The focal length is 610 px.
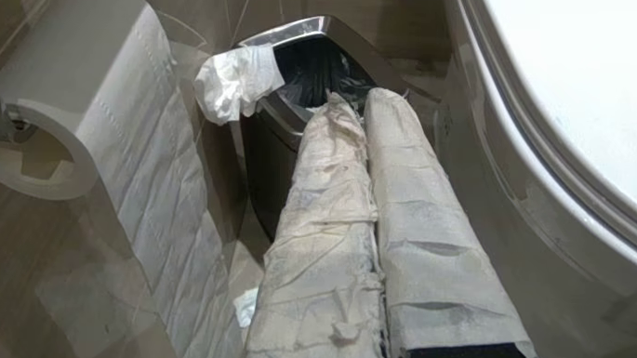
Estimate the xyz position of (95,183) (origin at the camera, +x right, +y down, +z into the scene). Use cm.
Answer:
(-10.6, 0.2, 28.3)

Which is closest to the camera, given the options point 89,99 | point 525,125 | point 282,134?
point 89,99

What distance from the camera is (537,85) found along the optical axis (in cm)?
51.6

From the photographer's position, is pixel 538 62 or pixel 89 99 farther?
pixel 538 62

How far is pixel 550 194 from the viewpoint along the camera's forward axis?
0.49m

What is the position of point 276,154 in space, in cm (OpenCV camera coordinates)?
(-5.8, -3.3, 81.3)

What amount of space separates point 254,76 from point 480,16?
28.9cm

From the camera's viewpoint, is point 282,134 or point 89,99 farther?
point 282,134

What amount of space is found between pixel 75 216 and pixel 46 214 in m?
0.04

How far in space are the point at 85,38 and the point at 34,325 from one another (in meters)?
0.23

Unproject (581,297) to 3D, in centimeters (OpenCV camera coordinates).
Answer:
(22.0, 9.9, 51.8)

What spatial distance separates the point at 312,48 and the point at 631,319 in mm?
572

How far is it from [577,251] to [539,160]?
3.07 inches

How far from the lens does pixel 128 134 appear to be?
0.30 metres

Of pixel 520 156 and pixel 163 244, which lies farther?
pixel 520 156

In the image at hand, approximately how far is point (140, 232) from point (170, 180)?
5.1 cm

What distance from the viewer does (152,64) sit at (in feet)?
1.06

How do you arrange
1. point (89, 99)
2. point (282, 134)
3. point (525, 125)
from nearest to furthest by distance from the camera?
point (89, 99), point (525, 125), point (282, 134)

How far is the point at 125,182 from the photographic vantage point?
30.3 centimetres

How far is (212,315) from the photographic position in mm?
488

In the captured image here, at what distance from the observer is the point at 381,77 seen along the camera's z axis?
2.654 ft

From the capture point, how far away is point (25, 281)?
0.40 meters

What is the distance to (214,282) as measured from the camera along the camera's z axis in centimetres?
48.5
